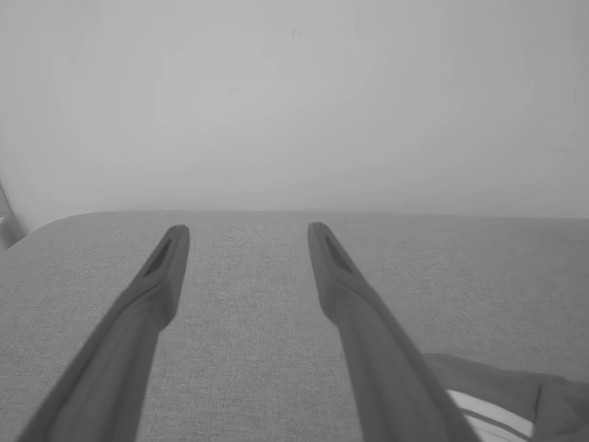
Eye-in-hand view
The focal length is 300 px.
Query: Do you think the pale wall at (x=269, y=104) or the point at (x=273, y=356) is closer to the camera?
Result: The point at (x=273, y=356)
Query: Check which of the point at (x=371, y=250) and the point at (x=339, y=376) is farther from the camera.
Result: The point at (x=371, y=250)
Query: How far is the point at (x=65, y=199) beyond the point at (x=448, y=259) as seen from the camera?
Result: About 26.4 centimeters
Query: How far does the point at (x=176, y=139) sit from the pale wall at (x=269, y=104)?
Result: About 20.0 centimeters
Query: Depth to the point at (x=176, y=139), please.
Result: About 58.1 centimeters
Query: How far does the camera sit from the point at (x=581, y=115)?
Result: About 60.9 centimeters
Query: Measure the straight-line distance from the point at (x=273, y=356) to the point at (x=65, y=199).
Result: About 66.4 centimeters
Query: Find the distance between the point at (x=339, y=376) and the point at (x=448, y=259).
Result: About 21.4 centimeters
